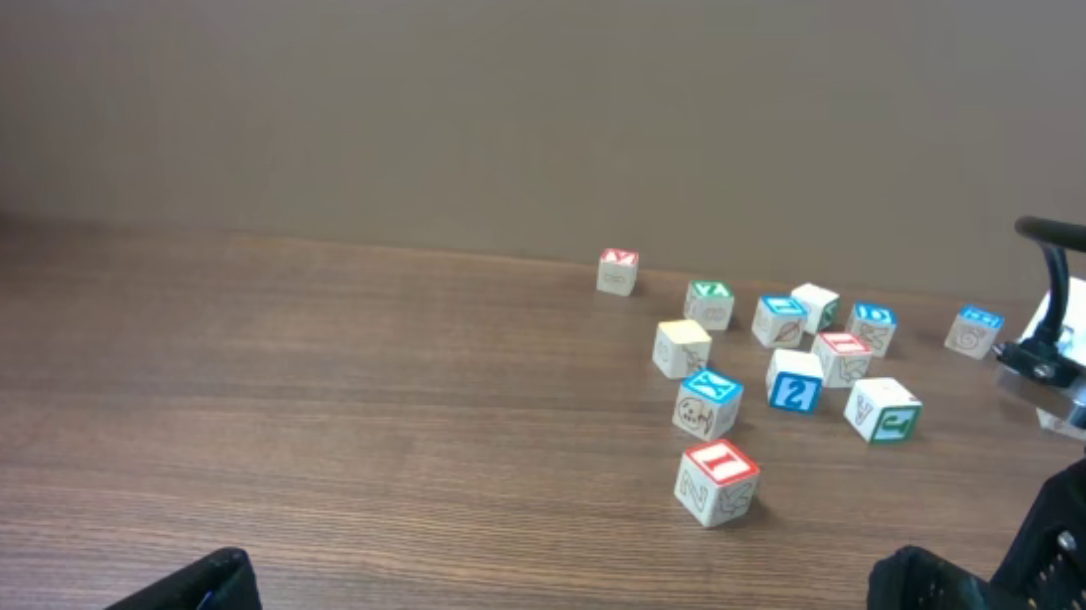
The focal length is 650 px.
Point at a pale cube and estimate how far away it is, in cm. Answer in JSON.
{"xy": [719, 473], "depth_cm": 33.0}
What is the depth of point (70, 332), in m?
0.435
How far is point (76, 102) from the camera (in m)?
0.555
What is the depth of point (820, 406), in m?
0.448
